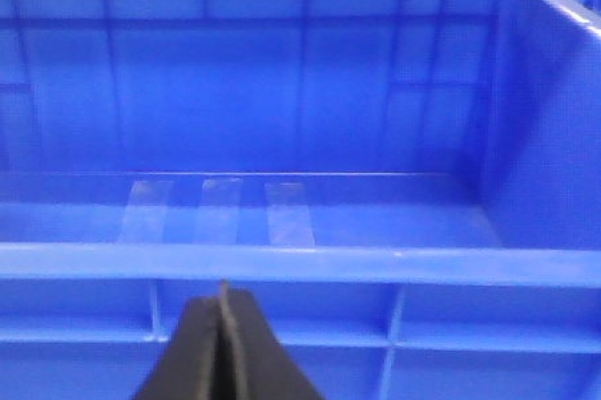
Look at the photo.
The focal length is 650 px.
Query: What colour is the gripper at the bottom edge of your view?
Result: Dark grey or black
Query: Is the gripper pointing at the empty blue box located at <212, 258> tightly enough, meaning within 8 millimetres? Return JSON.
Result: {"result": false}
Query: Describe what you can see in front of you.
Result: I see a blue plastic bin with nothing in it but three pale strips on its floor, with the dark tip of my gripper in front of its near side.
